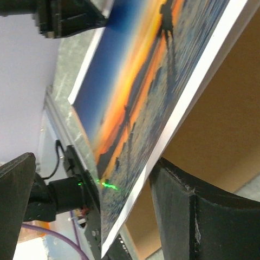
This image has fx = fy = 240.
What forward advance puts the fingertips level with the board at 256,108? 4.0 cm
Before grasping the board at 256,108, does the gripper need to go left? No
